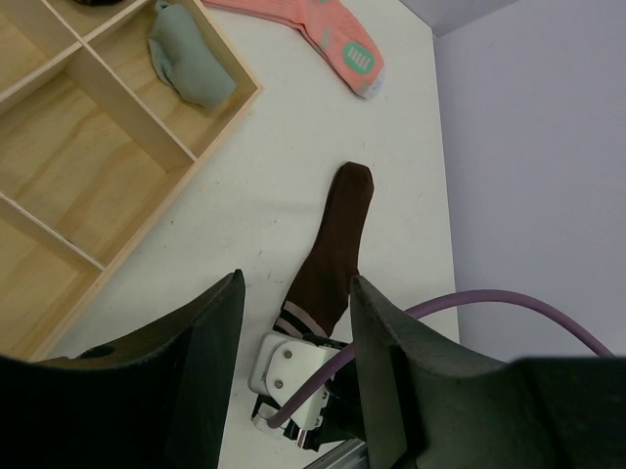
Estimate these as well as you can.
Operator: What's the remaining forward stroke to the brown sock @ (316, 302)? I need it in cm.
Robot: 15.0 cm more.
